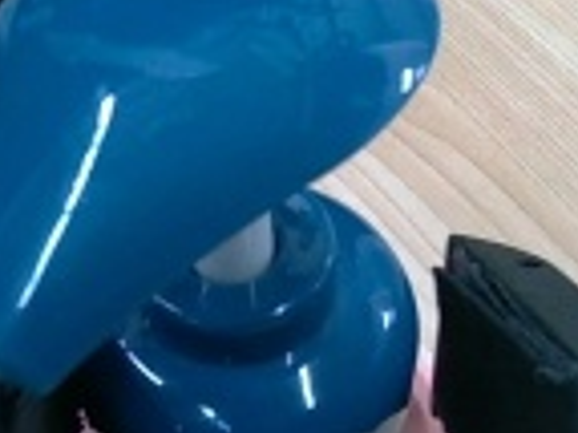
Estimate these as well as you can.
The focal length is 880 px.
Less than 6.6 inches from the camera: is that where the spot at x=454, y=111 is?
No
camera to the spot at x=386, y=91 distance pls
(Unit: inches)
Approximately 2.6 inches
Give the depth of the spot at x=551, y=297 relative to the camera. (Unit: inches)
Approximately 3.5 inches
